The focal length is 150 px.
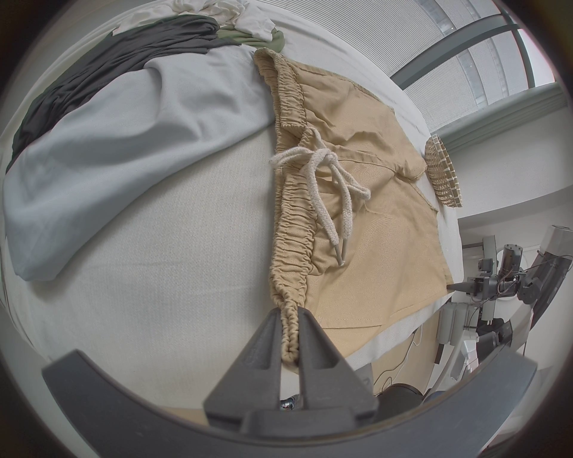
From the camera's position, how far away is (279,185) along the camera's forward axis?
131mm

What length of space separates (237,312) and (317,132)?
17.7 centimetres

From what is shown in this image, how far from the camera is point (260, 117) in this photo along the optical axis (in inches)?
5.59

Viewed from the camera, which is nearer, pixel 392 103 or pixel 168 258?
pixel 168 258

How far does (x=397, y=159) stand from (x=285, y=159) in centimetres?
25.4

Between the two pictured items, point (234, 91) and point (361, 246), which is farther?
point (361, 246)

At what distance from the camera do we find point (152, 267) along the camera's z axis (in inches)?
3.42

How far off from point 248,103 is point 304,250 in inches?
6.29

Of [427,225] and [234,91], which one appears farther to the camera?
[427,225]

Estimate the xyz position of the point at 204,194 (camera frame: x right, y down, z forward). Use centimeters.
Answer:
(-6.5, -2.7, 11.2)

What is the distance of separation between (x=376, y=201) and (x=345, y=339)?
18.9 centimetres

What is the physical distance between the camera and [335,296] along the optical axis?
0.147m

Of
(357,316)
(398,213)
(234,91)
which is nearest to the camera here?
(234,91)

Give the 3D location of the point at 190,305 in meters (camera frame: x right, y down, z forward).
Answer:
(-0.070, 0.055, 0.095)

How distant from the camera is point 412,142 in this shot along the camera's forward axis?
0.383m

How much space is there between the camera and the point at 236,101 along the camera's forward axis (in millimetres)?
122

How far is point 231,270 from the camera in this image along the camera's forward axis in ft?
0.370

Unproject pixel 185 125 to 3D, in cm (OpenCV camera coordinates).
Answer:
(-7.7, -7.9, 9.1)

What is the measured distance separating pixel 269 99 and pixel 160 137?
5.25 inches

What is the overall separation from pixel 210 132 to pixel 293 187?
0.086m

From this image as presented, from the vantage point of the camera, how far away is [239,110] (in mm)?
126

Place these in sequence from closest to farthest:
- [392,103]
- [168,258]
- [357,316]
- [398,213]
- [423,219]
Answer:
[168,258] < [357,316] < [398,213] < [423,219] < [392,103]

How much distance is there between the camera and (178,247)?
9.8 centimetres
